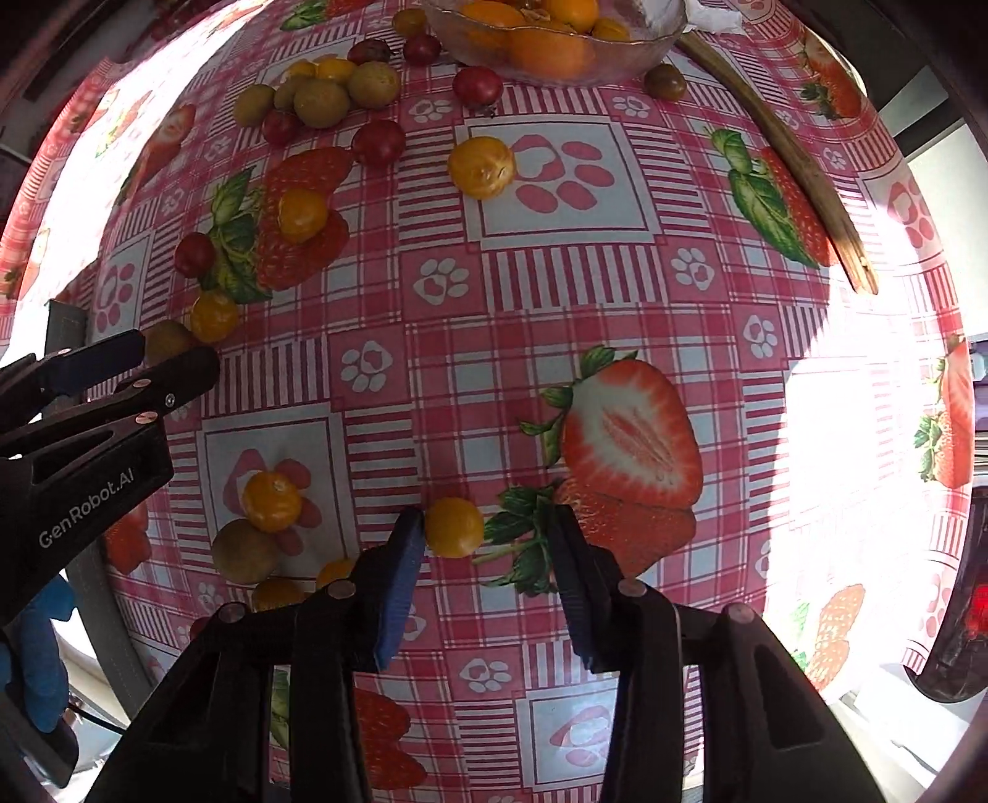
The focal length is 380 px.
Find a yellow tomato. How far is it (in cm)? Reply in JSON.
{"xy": [454, 527], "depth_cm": 11.2}
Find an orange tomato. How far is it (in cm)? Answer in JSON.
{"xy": [272, 501], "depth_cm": 11.4}
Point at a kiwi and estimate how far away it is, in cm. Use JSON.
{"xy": [245, 551], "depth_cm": 11.0}
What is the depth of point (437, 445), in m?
0.127
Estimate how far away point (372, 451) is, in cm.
12.8
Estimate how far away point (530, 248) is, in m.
0.128
